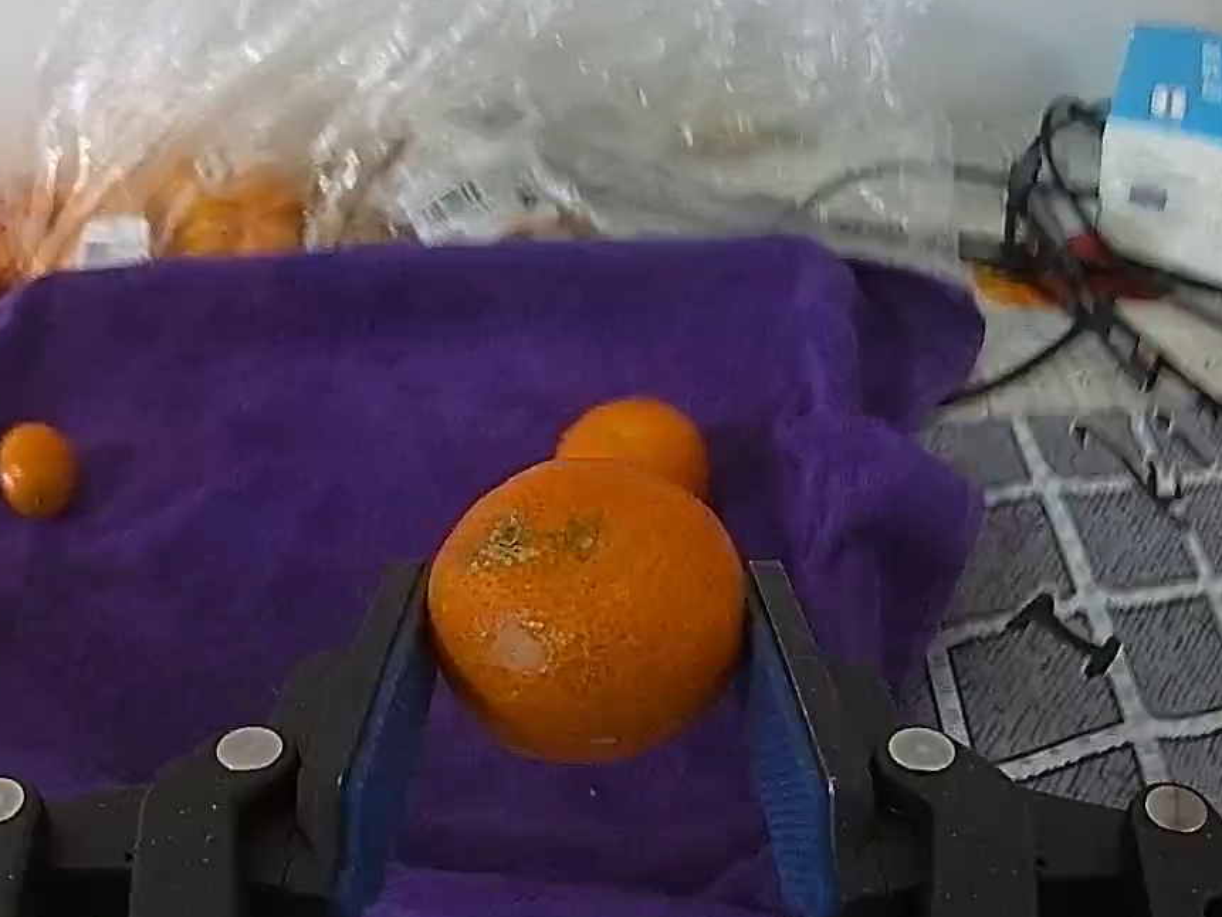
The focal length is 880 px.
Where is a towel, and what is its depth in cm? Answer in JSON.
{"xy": [280, 427], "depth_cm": 28.6}
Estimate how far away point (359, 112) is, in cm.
36.7
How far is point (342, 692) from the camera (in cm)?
8.4
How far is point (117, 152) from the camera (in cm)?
37.5
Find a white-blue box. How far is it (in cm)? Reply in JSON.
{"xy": [1202, 185], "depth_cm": 25.9}
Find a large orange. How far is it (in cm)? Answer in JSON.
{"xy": [586, 588], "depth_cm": 9.8}
